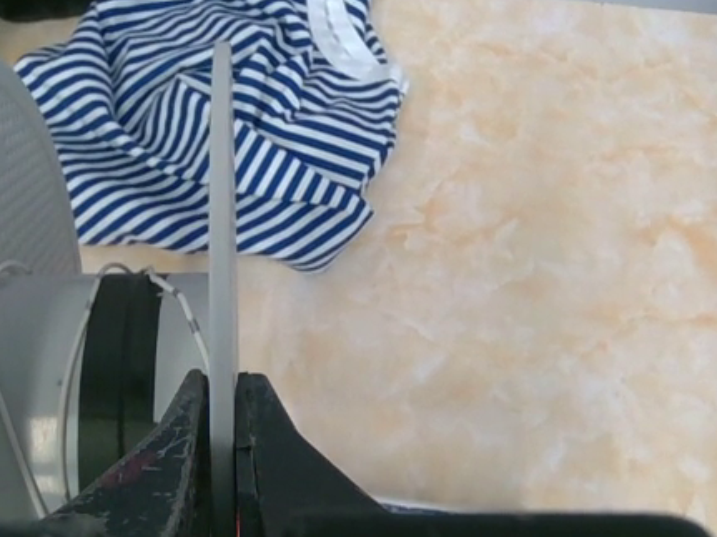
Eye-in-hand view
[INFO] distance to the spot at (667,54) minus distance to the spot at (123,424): 13.5 in.
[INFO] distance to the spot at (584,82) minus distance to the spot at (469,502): 3.3 in.
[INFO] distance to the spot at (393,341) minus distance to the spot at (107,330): 10.4 in.
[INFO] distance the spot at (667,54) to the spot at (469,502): 12.3 in.
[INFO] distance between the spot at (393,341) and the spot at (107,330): 10.9 in.
